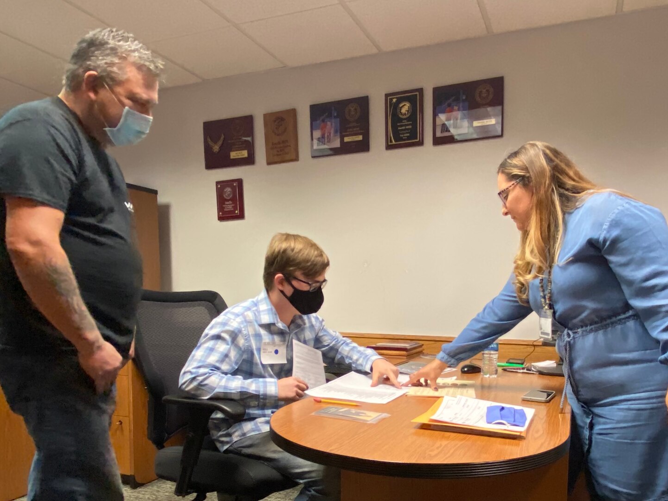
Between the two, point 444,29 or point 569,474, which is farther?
point 444,29

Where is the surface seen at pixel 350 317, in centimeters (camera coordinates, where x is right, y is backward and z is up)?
(10, -308, -40)

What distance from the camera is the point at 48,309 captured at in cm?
94

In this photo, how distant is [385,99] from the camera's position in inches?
116

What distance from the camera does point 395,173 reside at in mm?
2951

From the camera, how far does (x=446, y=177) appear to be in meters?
2.84

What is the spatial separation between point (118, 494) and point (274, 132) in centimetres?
247

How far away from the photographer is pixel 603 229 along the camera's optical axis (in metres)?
1.14

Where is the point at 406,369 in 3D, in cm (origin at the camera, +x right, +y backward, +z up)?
(28, -197, -45)

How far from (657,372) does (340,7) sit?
206 centimetres

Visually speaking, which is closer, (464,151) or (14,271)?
(14,271)

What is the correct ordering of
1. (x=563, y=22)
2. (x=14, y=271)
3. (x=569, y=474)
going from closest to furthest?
(x=14, y=271), (x=569, y=474), (x=563, y=22)

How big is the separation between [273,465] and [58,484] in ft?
2.10

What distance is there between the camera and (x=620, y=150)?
2542mm

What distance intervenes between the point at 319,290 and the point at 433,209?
51.3 inches

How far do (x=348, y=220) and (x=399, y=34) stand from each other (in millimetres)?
1053

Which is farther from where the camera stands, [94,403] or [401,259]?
[401,259]

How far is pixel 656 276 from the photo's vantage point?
1072 millimetres

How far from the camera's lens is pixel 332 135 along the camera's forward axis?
3068mm

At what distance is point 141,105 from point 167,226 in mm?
2440

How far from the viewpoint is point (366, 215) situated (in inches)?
119

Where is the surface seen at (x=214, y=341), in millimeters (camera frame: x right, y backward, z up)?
(-369, -1595, -281)

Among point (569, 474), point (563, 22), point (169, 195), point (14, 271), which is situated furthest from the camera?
point (169, 195)
